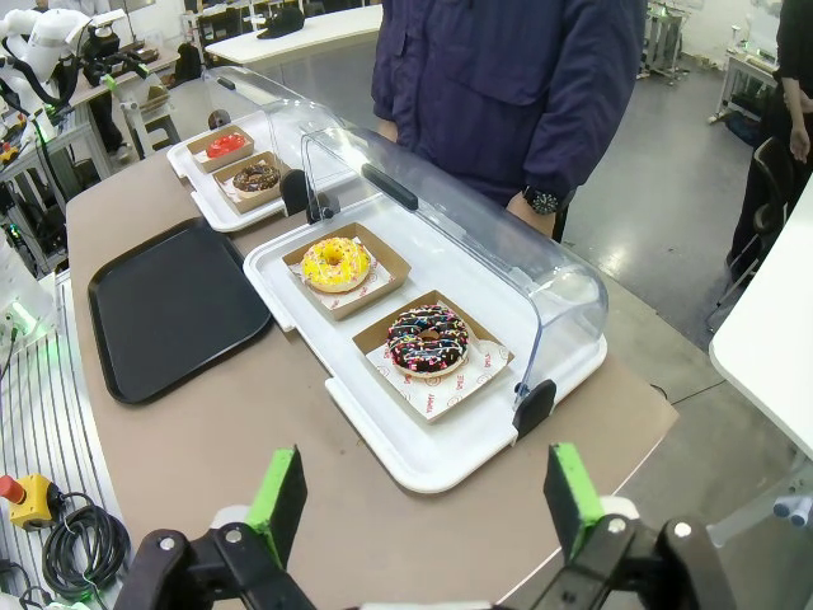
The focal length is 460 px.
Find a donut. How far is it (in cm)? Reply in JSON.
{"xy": [427, 339], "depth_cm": 52.0}
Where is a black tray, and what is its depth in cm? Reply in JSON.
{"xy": [175, 308], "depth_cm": 62.8}
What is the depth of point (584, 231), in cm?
215.7
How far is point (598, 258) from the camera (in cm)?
201.7
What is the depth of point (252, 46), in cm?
173.5
